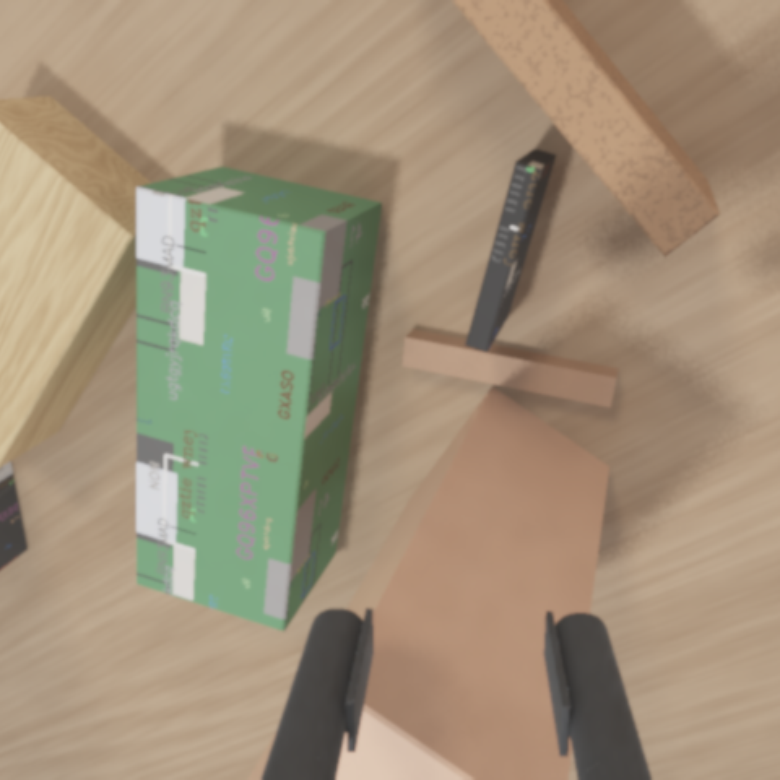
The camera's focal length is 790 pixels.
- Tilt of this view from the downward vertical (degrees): 29
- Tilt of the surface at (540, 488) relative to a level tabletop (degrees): 90
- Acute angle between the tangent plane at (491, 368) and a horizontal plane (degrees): 0
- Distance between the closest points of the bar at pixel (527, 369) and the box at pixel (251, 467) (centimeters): 2
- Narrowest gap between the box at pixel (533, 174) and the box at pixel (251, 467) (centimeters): 5
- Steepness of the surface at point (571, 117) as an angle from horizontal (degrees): 0
